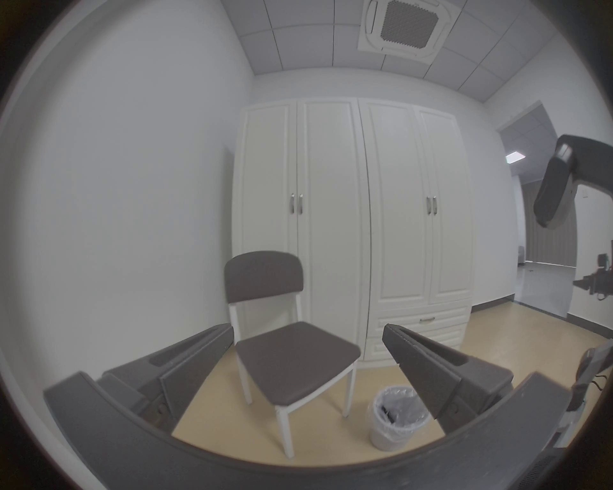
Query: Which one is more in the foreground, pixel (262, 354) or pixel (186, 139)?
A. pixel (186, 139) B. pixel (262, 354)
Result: B.
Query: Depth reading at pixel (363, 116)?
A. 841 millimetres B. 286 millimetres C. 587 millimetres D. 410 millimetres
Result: A.
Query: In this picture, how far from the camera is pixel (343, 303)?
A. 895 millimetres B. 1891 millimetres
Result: A.
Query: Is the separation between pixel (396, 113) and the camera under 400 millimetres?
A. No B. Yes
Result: A.
